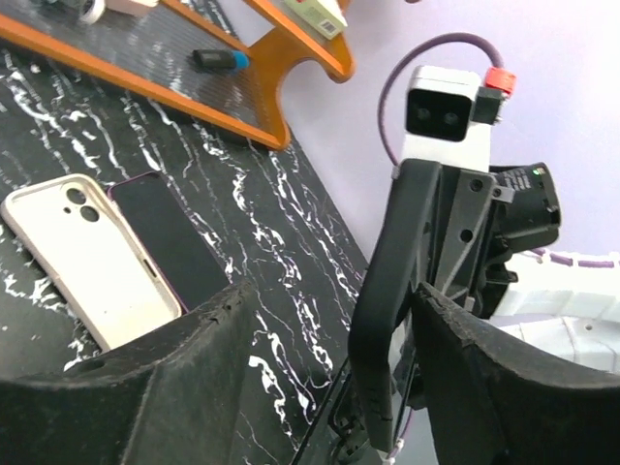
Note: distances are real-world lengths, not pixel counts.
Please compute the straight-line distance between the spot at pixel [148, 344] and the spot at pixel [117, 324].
28.3 centimetres.
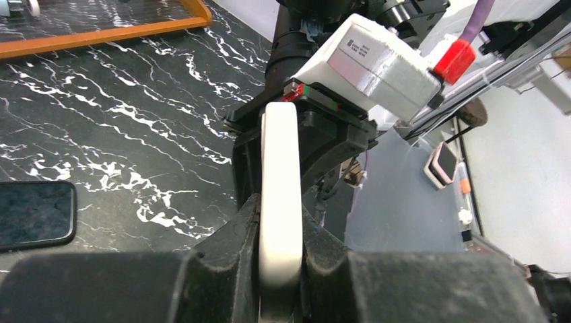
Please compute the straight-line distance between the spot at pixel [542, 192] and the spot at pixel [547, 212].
15.7 centimetres.
